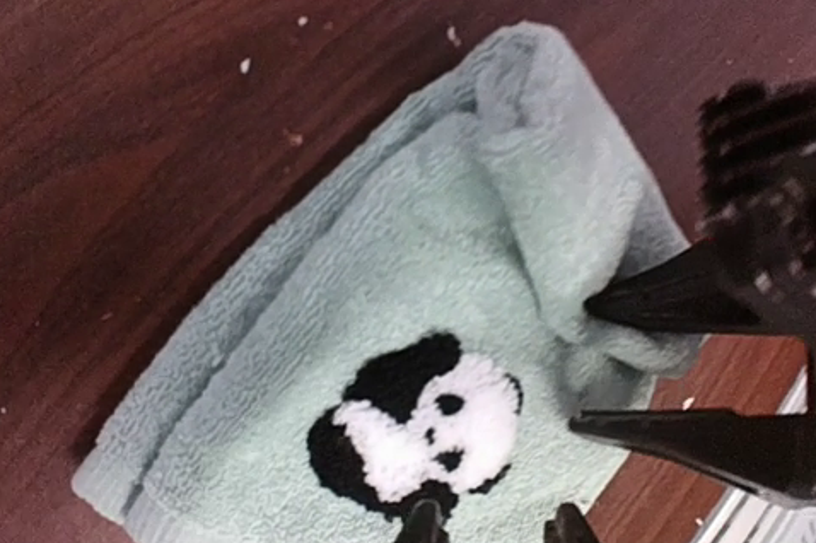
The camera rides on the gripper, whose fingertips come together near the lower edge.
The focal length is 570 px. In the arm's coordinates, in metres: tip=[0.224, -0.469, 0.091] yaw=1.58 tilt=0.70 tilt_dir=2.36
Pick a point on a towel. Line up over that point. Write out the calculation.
Towel: at (398, 350)
Where the gripper would land: (372, 431)
Error right in the image ≈ 0.009 m
Error up in the image ≈ 0.023 m
Image right, in the arm's axes = (cos(yaw), sin(yaw)) = (cos(1.58), sin(1.58)) = (-0.009, 1.000)
Image up, in the arm's axes = (-sin(yaw), cos(yaw)) = (-1.000, -0.009)
Move = error right · image right + error up · image up = 0.009 · (-0.009, 1.000) + 0.023 · (-1.000, -0.009) = (-0.023, 0.009) m
Target = tip + move = (0.224, -0.469) + (-0.023, 0.009) = (0.201, -0.460) m
Distance to move = √((-0.023)² + 0.009²) = 0.025 m
Lined up already (within 0.02 m)? 0.025 ≥ 0.02, so no
